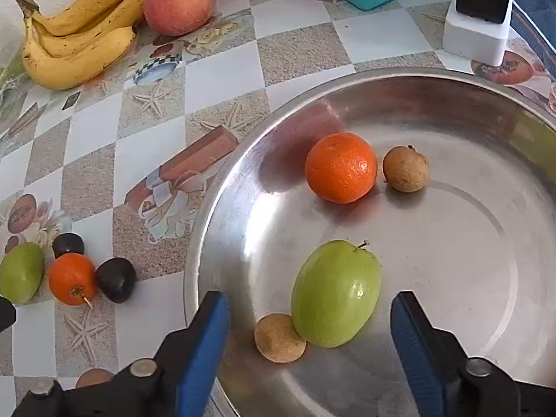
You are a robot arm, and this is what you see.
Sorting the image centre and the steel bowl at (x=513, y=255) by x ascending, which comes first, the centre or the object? the centre
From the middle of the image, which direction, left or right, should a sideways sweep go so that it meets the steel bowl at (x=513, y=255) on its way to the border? right
